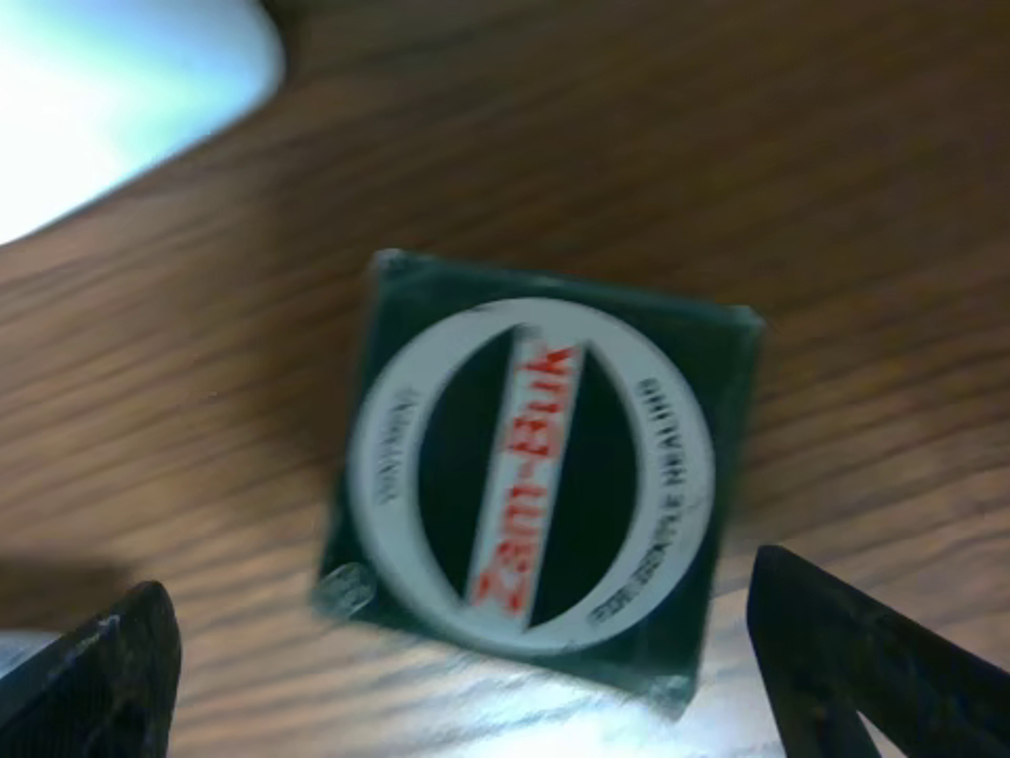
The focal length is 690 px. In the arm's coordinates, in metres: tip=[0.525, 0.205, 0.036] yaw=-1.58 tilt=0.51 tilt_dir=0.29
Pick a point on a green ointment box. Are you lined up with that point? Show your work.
Green ointment box: at (533, 502)
Where the gripper would land: (451, 604)
Error right in the picture ≈ 0.012 m
Error up in the picture ≈ 0.016 m
Picture right, in the arm's axes = (cos(yaw), sin(yaw)) = (cos(-1.58), sin(-1.58)) = (-0.009, -1.000)
Picture up, in the arm's axes = (-sin(yaw), cos(yaw)) = (1.000, -0.009)
Move = error right × picture right + error up × picture up = 0.012 × (-0.009, -1.000) + 0.016 × (1.000, -0.009) = (0.016, -0.012) m
New position = tip + move = (0.525, 0.205) + (0.016, -0.012) = (0.541, 0.193) m
Length of the move = √(0.016² + (-0.012)²) = 0.02000 m
Lined up (within 0.02 m)? 0.02000 ≥ 0.02, so no
